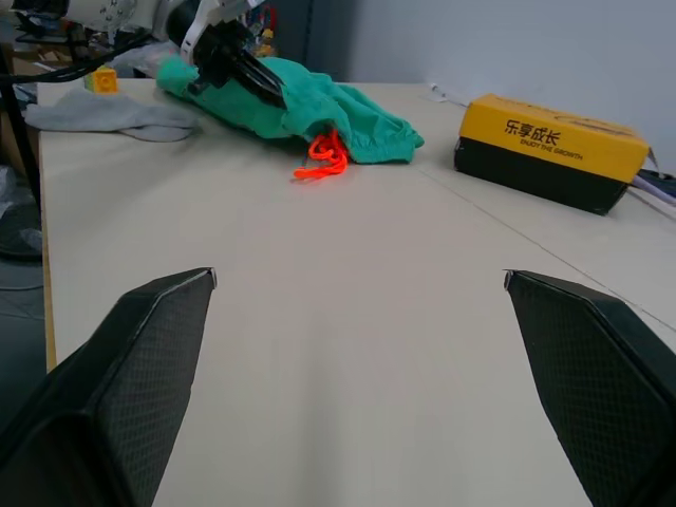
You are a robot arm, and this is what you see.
In this picture, how far from the camera is the point at (324, 101)?
42.5 cm
In this picture, how far from the camera is the point at (69, 218)?
31.9 cm
In this picture, how far from the camera is the point at (369, 171)?
47.6 cm
